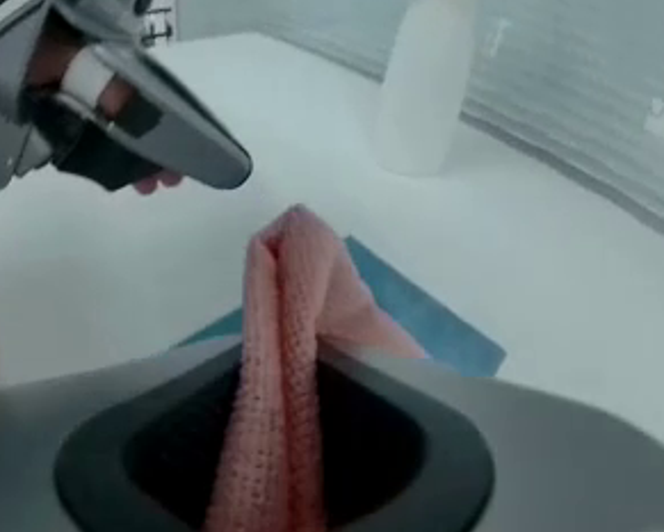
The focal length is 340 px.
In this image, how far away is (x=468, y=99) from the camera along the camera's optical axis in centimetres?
48.1

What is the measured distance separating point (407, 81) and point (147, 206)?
305 mm

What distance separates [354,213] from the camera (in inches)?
13.64

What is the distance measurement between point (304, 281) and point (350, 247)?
198mm

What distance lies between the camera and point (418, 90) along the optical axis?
1.065 ft

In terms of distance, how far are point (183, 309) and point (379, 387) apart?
0.213 meters

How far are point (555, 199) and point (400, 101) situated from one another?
0.228 metres

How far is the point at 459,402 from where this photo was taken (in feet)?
0.259

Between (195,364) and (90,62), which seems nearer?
(195,364)

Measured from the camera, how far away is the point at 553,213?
1.223 feet

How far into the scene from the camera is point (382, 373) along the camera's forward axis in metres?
0.092

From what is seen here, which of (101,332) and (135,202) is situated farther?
(135,202)

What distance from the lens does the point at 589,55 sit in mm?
334

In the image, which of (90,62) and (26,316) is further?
(26,316)

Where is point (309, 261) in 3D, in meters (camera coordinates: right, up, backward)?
(-0.007, 0.001, -0.114)

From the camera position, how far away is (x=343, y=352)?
0.104m

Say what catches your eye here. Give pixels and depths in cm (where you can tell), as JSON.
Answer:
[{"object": "notebook", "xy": [443, 318], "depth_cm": 26.7}, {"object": "cloth", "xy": [284, 380]}]

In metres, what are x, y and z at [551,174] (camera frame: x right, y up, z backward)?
(0.298, 0.107, -0.424)
